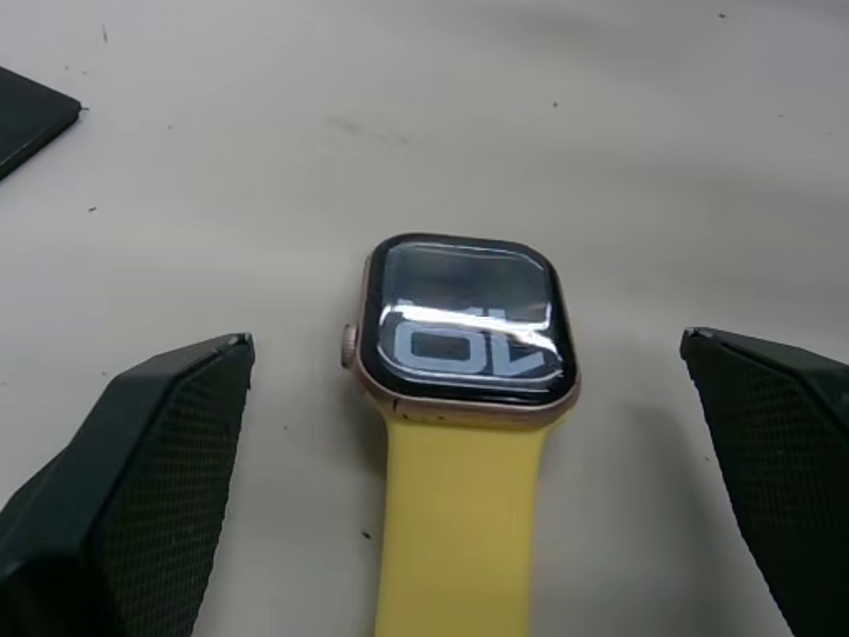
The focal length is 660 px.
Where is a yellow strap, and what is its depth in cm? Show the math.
Location: (457, 552)
Opposite edges: (382, 554), (530, 565)
Size in the image = sqrt((530 - 382)^2 + (565 - 554)^2) = 148 px
Real size ≈ 2.0 cm
Depth = focal length * real size / size in the image = 660 * 2.0 / 148 = 8.9 cm
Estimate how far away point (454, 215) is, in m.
0.14
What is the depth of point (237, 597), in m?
0.10
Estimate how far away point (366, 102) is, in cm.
16.2
